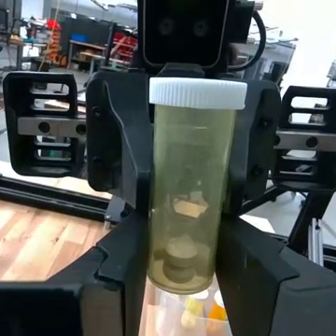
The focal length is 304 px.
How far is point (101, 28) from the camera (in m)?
4.637
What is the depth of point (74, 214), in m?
0.645
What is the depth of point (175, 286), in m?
0.092
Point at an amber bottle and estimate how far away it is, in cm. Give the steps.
Location: (191, 187)
Edges: (195, 293), (197, 79)
Size in pixels = √((197 - 195)² + (293 - 79)²) = 214 px
Real size ≈ 6.3 cm
Distance = focal length × real size / size in pixels = 304 × 6.3 / 214 = 8.9 cm
